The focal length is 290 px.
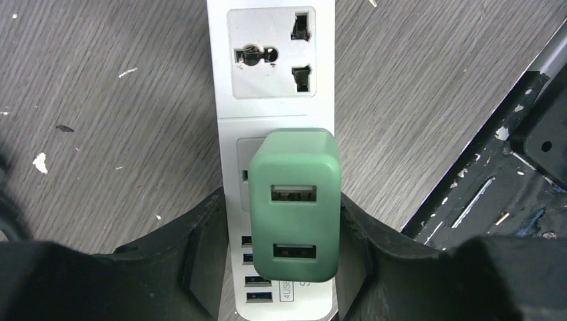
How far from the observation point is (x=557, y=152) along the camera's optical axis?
0.165 meters

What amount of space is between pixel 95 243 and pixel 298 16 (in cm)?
15.6

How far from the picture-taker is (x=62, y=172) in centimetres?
14.6

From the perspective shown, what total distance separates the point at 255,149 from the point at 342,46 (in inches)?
2.82

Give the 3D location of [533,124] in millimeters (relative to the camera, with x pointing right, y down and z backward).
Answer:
(140, -21, -160)

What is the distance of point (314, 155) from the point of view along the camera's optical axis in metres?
0.093

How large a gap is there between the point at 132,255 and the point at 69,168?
112 millimetres

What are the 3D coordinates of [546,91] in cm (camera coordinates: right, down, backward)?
(14.9, -4.0, -16.2)

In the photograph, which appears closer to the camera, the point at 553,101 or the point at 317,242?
the point at 317,242

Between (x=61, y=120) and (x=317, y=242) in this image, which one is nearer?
(x=317, y=242)

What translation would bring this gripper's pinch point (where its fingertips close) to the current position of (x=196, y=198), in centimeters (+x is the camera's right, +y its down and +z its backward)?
(-4.5, 0.2, -0.8)

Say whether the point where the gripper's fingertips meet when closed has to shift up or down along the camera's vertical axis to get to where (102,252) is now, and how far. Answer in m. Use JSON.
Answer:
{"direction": "down", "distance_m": 0.032}

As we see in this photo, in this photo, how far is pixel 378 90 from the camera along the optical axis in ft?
0.504

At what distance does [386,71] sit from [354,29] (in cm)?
2.7

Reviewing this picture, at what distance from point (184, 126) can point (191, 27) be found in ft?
0.156

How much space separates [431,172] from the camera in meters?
0.169

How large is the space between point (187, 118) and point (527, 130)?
0.188 meters

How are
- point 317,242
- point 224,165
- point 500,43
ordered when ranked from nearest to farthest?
1. point 317,242
2. point 224,165
3. point 500,43

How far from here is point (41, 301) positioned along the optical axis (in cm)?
3.8

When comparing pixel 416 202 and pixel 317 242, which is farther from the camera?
pixel 416 202

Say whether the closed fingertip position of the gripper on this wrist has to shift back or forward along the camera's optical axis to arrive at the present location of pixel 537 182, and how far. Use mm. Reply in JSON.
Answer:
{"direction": "forward", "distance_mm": 27}

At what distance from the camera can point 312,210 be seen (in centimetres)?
9.7

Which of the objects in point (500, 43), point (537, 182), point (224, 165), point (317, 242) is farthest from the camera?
point (537, 182)

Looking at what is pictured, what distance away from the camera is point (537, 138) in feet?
0.529

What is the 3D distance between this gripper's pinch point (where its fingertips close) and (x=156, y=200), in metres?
0.067

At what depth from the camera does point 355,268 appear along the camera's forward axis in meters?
0.091

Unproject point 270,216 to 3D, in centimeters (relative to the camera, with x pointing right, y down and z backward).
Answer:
(-0.4, 1.8, -9.9)
